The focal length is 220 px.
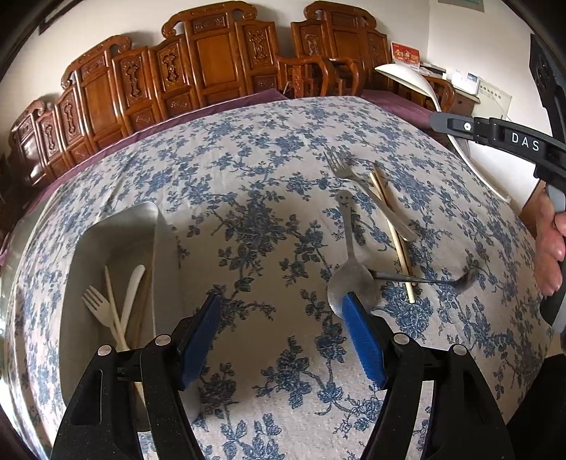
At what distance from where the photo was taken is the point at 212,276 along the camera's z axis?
199 millimetres

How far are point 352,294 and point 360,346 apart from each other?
0.033 metres

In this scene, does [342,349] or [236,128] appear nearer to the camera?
[342,349]

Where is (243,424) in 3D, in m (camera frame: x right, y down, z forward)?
(-0.029, 0.136, 0.116)

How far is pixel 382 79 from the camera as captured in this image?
42.02 inches

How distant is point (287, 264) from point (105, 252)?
0.736ft

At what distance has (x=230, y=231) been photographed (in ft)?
0.766

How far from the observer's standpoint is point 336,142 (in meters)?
0.353

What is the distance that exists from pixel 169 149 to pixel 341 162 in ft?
1.139

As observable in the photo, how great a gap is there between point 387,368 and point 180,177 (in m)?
0.353

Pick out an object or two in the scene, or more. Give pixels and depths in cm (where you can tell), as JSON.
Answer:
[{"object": "white rectangular holder", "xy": [116, 226], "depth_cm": 19.6}, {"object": "small dark spoon", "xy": [425, 280], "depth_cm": 18.0}, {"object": "metal fork", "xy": [358, 183], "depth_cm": 27.0}, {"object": "blue-flowered cloth", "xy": [269, 183], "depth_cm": 28.1}, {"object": "pale plastic knife", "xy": [132, 286], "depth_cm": 18.1}, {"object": "pale plastic fork", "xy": [97, 304]}]

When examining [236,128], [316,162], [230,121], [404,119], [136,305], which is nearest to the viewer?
[136,305]

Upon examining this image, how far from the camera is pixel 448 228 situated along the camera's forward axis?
8.65 inches

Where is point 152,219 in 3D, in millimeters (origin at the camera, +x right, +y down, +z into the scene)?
(-140, -23, 205)

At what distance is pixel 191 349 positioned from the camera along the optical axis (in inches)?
2.89

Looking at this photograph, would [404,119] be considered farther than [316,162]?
Yes

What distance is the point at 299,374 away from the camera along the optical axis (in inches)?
5.57

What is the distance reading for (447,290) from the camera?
0.559 ft
